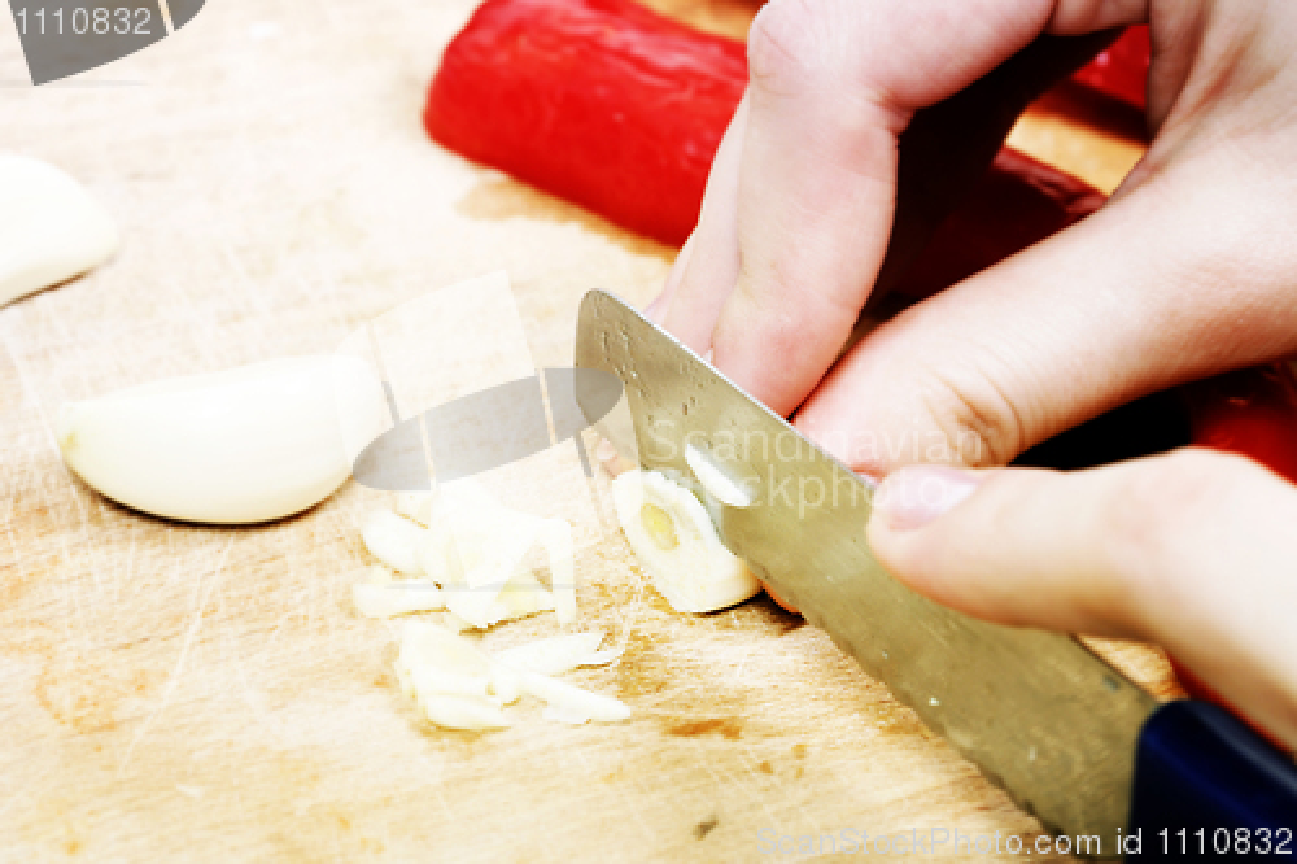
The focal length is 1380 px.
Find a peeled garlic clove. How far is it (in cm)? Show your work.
Position in the image: (226, 439)
Edge pixels: (63, 460), (382, 419)
Size in the image = sqrt((382 - 63)**2 + (460 - 419)**2) = 322 px
Real size ~ 3.3 cm
Distance from the camera = focal length * real size / size in the image = 1380 * 3.3 / 322 = 14.1 cm
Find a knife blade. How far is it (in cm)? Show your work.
Position in the image: (857, 603)
Edge pixels: (582, 323), (1127, 810)
Size in the image = sqrt((1127 - 582)**2 + (810 - 323)**2) = 731 px
Real size ~ 6.5 cm
Distance from the camera = focal length * real size / size in the image = 1380 * 6.5 / 731 = 12.3 cm
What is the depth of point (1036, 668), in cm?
11.2
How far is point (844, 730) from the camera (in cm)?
13.1
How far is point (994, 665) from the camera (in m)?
0.12
